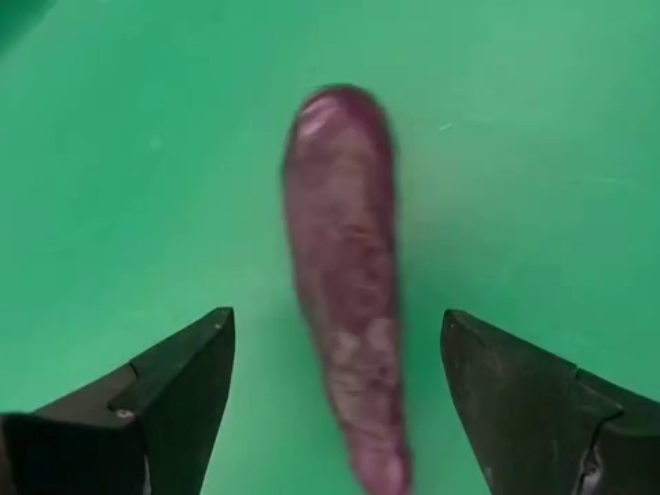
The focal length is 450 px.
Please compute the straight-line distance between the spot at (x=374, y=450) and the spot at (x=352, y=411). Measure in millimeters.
My estimate is 15 mm.
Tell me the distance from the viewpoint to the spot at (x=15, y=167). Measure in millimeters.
That's 193 mm.
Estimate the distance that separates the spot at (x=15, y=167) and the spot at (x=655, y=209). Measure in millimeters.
Around 261 mm.
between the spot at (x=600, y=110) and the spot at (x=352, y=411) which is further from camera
The spot at (x=600, y=110) is the more distant one.
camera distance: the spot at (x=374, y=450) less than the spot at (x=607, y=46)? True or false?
True
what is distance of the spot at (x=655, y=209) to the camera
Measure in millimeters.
Depth: 164 mm.
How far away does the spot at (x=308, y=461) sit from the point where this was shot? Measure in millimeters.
Looks like 172 mm.
